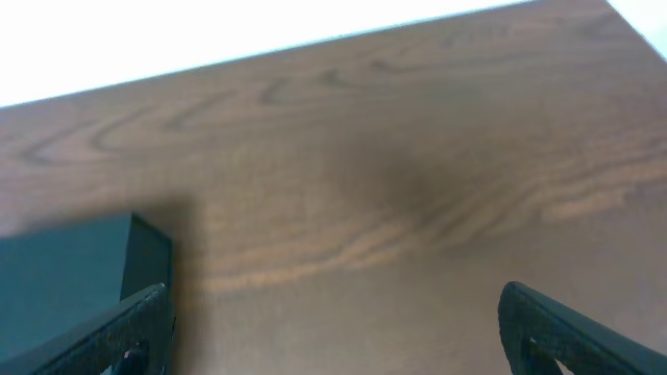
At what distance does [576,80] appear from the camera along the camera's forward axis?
45.5cm

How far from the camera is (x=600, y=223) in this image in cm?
36.5

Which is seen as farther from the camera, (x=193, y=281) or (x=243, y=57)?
(x=243, y=57)

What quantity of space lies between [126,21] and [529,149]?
54.8cm

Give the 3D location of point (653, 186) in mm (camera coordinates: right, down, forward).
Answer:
(367, 1, 380)

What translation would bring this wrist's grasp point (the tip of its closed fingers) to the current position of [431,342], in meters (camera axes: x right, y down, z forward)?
(0.098, 0.116, 0.230)

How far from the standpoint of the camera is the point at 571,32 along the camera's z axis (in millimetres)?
496

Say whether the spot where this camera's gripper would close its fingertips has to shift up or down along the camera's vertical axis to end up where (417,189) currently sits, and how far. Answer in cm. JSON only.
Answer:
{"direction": "up", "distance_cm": 3.1}

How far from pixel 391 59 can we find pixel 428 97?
0.086m

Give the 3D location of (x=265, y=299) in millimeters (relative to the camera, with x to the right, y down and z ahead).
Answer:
(-68, 119, 354)

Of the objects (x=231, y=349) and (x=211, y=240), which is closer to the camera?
(x=231, y=349)

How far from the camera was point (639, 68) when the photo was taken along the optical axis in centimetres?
45.7

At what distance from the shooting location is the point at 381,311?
0.340 m

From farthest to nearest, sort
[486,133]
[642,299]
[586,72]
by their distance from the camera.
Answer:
[586,72] > [486,133] > [642,299]

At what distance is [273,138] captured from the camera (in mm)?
444

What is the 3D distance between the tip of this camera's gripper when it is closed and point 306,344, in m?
0.267

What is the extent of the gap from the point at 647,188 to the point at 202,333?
1.684 ft

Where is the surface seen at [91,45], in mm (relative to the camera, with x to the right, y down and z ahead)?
(-332, -195, 464)

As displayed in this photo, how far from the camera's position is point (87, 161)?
44.7 cm

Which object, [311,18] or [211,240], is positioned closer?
[211,240]

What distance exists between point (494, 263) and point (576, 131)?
211mm

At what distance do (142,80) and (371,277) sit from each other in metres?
0.443

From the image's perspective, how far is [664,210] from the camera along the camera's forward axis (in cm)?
36.7

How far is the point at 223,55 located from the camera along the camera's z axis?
514mm

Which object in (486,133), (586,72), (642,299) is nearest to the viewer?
(642,299)

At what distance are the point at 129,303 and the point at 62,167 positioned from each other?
48.2cm

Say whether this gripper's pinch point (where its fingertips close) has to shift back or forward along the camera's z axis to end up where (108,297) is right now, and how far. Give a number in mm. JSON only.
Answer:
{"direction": "forward", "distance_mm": 180}
